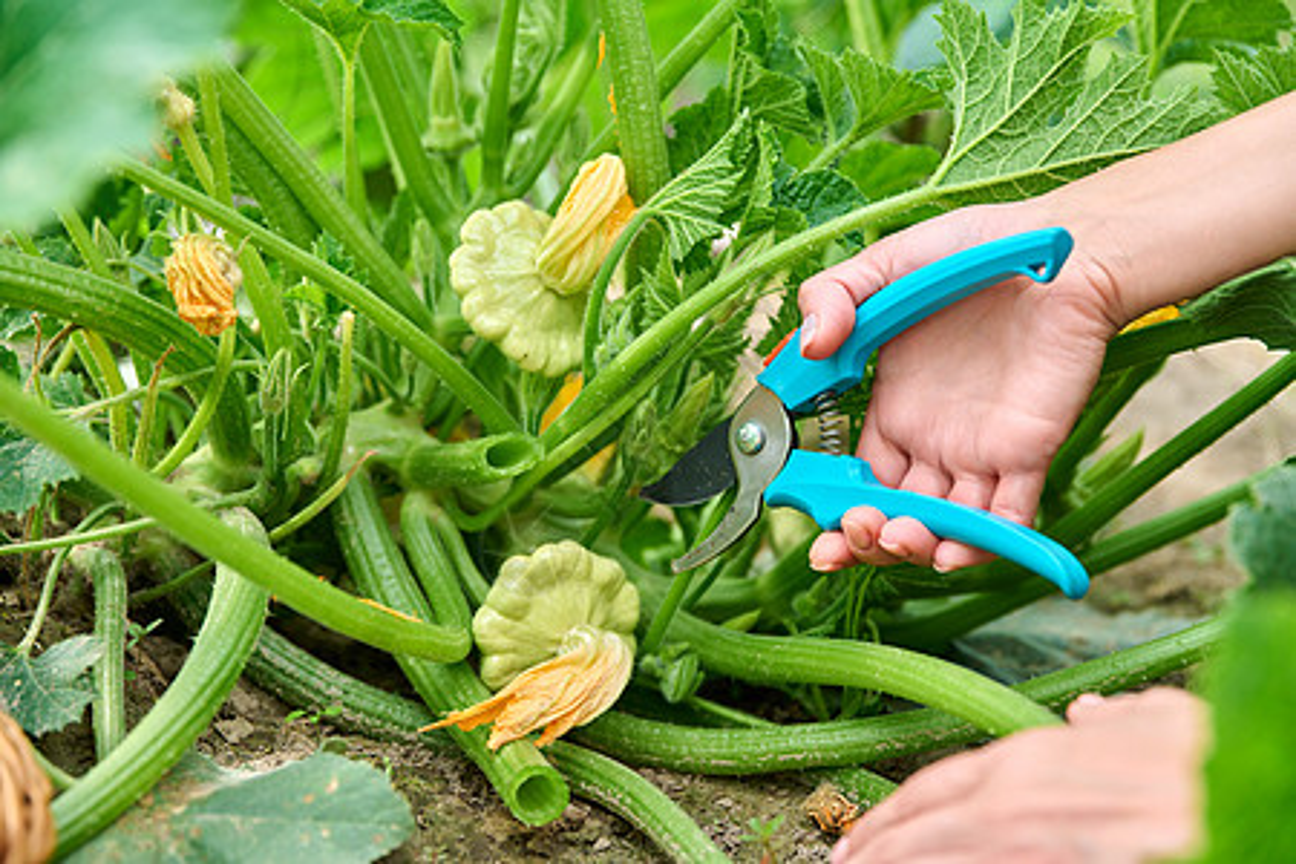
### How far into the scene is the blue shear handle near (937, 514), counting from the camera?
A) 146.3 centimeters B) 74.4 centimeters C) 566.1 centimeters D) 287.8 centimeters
B)

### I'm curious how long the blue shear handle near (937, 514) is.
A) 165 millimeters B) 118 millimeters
B)

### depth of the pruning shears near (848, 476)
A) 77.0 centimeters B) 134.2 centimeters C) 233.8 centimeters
A)

